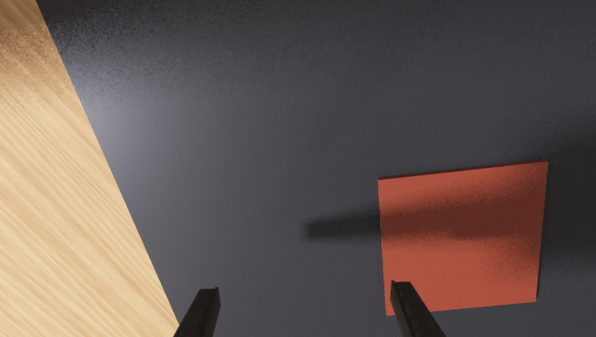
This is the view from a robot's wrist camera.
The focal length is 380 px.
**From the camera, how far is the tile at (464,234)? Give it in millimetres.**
~164 mm

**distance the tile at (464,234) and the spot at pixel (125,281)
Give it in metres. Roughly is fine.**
~0.16 m

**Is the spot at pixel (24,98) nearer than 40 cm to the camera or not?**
Yes

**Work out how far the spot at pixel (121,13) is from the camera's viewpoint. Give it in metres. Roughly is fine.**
~0.14 m

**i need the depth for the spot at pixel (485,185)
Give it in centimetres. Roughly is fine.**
~16 cm

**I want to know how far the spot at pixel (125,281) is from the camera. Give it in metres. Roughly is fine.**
~0.18 m

